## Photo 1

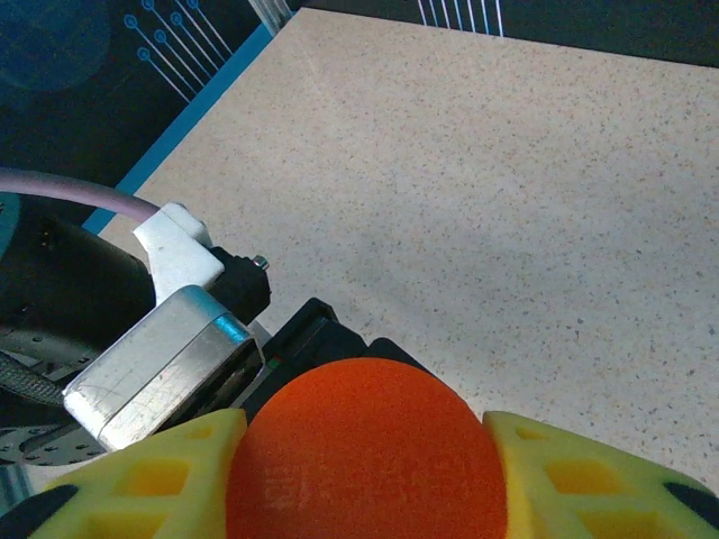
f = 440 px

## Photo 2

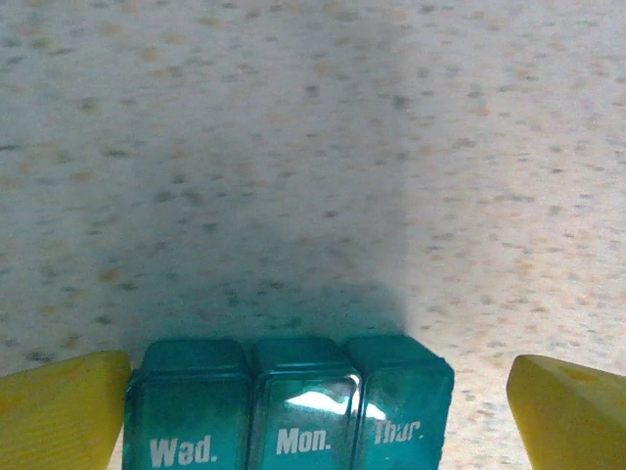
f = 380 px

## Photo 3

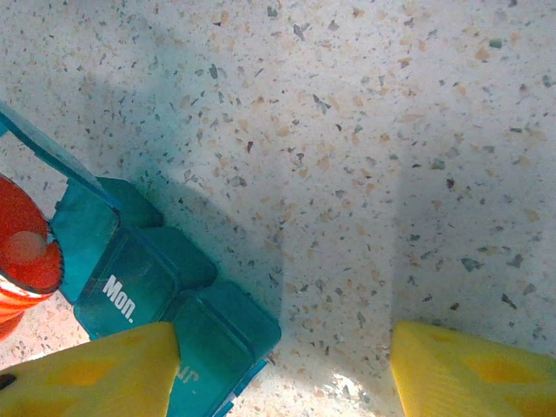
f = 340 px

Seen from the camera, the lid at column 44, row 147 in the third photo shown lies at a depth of 3.7 inches.
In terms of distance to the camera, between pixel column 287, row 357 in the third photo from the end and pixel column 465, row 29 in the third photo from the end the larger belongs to pixel column 465, row 29 in the third photo from the end.
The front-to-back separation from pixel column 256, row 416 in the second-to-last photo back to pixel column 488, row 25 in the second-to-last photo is 1.2 inches.
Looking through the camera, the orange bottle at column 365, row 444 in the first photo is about 3.0 inches away.
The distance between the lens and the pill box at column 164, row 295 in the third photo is 3.8 inches.
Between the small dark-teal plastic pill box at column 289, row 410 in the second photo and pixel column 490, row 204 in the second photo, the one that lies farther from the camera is pixel column 490, row 204 in the second photo.
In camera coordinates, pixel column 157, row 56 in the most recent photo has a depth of 4.9 inches.
